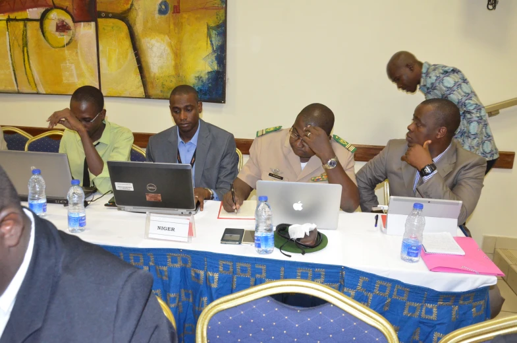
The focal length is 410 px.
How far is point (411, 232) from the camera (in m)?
1.84
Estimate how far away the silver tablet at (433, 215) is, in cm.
197.2
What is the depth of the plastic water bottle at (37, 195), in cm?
219.3
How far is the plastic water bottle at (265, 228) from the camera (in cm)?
185.1
